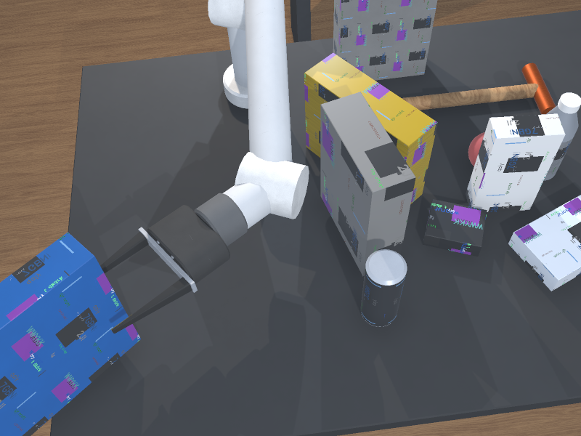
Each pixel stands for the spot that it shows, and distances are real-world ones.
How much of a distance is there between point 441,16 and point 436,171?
1728mm

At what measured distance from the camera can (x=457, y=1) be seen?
8.666ft

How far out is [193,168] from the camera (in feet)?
3.60

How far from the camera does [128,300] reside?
3.149ft

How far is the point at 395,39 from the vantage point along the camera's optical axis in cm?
112.0

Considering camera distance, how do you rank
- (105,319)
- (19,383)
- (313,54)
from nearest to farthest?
(19,383)
(105,319)
(313,54)

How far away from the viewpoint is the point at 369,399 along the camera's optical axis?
33.95 inches

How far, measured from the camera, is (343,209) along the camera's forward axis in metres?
0.94

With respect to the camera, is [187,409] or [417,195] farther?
[417,195]

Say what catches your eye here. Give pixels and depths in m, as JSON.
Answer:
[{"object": "box", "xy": [513, 161], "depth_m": 0.916}, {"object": "hammer", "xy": [492, 94], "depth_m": 1.133}]

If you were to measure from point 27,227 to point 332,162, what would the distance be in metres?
1.49

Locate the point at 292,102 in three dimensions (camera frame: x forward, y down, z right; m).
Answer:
(1.173, -0.210, 0.003)

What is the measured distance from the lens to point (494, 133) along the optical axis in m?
0.88

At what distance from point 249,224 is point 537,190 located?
1.458 ft

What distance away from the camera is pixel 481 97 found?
3.720 ft

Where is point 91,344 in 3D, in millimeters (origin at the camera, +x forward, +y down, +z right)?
(820, 162, -255)

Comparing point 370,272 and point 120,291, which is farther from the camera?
point 120,291

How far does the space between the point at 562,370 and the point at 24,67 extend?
91.13 inches
